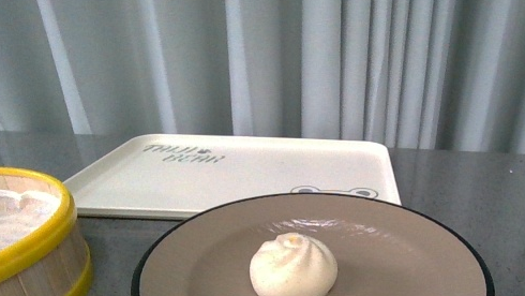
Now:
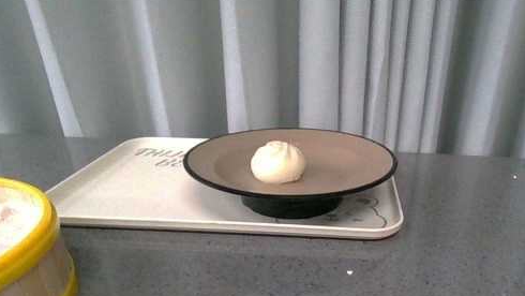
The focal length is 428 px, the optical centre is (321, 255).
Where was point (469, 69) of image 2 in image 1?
[467, 67]
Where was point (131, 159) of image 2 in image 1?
[139, 154]
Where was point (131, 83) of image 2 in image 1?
[138, 82]
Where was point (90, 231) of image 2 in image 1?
[102, 221]
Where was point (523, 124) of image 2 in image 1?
[520, 121]
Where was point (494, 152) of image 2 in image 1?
[491, 147]
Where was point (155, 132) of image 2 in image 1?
[162, 129]
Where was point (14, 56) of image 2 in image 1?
[26, 56]
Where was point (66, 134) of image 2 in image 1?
[76, 131]
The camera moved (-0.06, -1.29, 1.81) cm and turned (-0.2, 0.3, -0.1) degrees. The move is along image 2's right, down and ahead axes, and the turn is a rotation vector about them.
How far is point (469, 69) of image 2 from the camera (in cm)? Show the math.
In image 1: (467, 67)
Lens distortion: small
Corrected for the turn = (467, 67) rotated by (0.2, -0.3, 0.1) degrees = (465, 66)
Disparity in x = 465 − 469 = -4 px, too small to triangulate
Estimated depth ≈ 61.3 cm
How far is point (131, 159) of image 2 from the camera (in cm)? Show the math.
In image 1: (139, 154)
Lens distortion: small
Corrected for the turn = (139, 154) rotated by (0.2, -0.3, 0.1) degrees = (136, 152)
Disparity in y = 152 − 159 = -7 px, too small to triangulate
Estimated depth ≈ 60.6 cm
